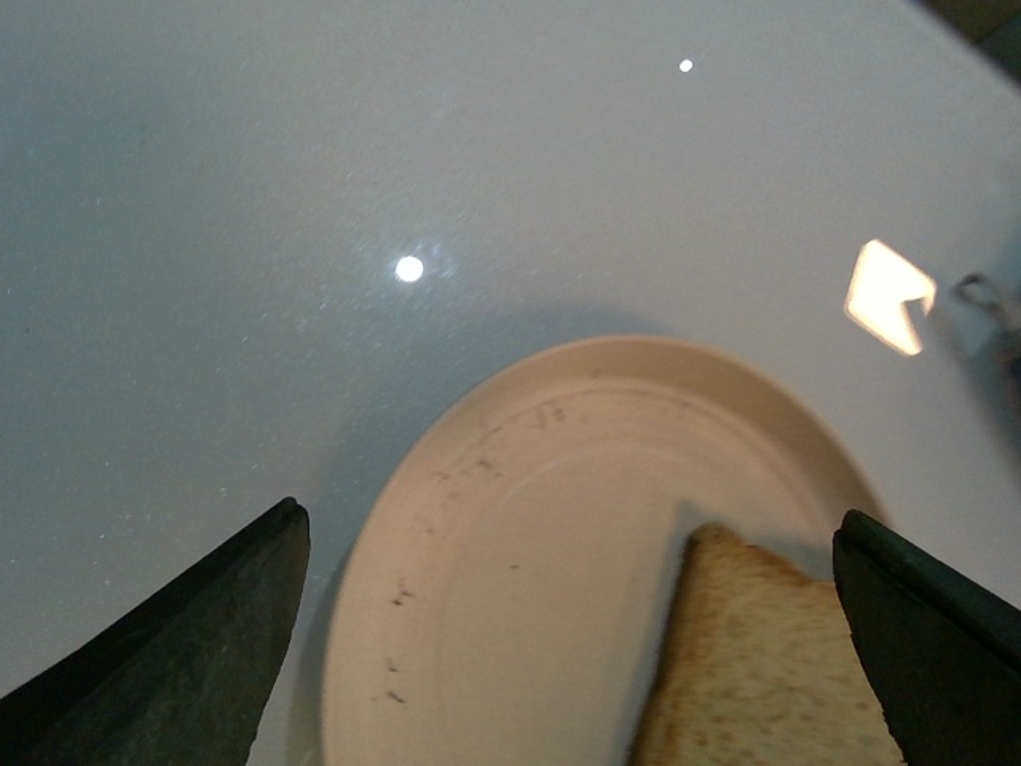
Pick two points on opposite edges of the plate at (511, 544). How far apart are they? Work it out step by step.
Physical size ≈ 12.0 cm
Opposite edges: (426, 432), (650, 679)
Size in the image = √((650 − 426)² + (679 − 432)²) = 333 px
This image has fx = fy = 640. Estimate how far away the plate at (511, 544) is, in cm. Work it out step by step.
Depth = focal length × physical size ÷ size in the image = 640 × 12.0 ÷ 333 = 23.1 cm
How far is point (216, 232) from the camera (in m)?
0.227
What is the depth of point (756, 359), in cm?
29.4
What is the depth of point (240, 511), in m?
0.206
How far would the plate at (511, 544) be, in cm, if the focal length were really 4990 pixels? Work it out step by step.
Depth = focal length × physical size ÷ size in the image = 4990 × 12.0 ÷ 333 = 179.8 cm
